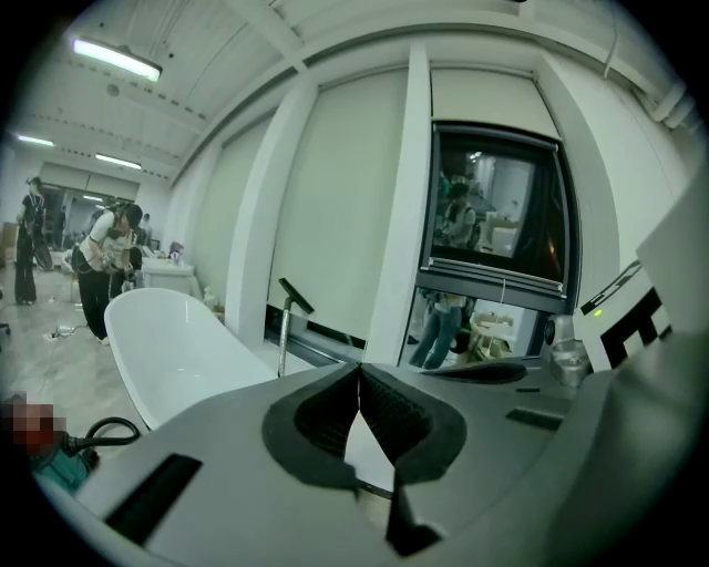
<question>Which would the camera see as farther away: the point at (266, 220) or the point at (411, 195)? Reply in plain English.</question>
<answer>Probably the point at (266, 220).</answer>
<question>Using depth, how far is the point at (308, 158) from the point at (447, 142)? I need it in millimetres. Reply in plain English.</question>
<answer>I'd say 855 mm.</answer>
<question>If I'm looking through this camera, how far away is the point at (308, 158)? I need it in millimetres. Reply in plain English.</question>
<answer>Approximately 950 mm.</answer>
